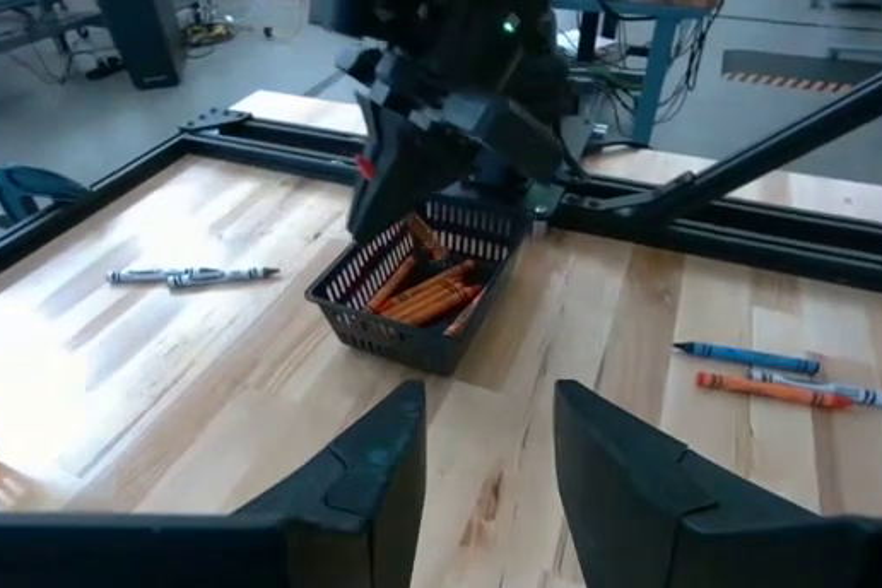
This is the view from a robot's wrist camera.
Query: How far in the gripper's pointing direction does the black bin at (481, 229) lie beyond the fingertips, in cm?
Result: That'd be 35.2 centimeters.
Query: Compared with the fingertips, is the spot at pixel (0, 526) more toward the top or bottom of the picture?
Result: The spot at pixel (0, 526) is nearer the bottom of the picture than the fingertips.
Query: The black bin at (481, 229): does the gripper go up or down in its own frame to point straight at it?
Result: Move the gripper down.
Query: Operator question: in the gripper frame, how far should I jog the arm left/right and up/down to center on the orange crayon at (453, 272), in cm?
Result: Shift 0.4 centimeters left and 6.6 centimeters down.
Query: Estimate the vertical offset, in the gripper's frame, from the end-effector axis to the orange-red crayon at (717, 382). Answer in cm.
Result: Go 11.1 centimeters down.
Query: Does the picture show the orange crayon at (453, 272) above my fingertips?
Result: Yes.
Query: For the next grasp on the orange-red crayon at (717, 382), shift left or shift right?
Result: The orange-red crayon at (717, 382)? right.
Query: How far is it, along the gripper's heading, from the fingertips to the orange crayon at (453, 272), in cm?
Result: Estimated 32.9 centimeters.
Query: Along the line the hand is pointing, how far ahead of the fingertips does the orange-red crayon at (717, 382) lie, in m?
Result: 0.229 meters.
